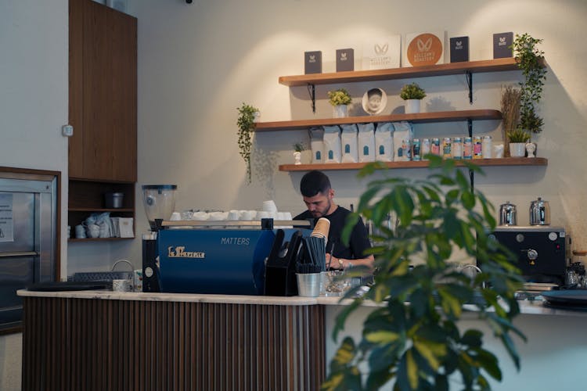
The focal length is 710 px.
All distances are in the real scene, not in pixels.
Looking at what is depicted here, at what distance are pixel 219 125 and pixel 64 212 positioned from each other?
1802 mm

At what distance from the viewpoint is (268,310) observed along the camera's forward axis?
2699 mm

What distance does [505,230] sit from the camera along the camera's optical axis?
4.87m

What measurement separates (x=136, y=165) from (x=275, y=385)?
4118 millimetres

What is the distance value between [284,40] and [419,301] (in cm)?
507

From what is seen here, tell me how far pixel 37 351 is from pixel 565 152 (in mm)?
3826

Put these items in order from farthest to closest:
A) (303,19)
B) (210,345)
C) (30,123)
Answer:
1. (303,19)
2. (30,123)
3. (210,345)

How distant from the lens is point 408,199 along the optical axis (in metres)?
1.21

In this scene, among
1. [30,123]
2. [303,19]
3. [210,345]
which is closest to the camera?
[210,345]

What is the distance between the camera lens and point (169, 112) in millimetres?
6383

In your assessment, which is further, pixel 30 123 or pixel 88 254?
pixel 88 254

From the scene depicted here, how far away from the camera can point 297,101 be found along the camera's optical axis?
19.5 feet

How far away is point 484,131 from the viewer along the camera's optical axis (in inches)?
210

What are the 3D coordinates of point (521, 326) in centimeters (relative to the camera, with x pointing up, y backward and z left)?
(-47, -253, -81)

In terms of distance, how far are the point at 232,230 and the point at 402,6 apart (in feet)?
11.0

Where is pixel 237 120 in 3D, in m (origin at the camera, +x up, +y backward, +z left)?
(0.64, -6.12, 0.48)

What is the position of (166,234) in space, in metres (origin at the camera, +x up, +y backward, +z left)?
(-0.17, -3.02, 0.54)

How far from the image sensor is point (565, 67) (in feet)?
16.9

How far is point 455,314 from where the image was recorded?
3.80ft

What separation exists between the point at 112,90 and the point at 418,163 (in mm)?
2745

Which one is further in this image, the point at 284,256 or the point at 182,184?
the point at 182,184

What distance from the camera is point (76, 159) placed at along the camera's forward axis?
5.72 m
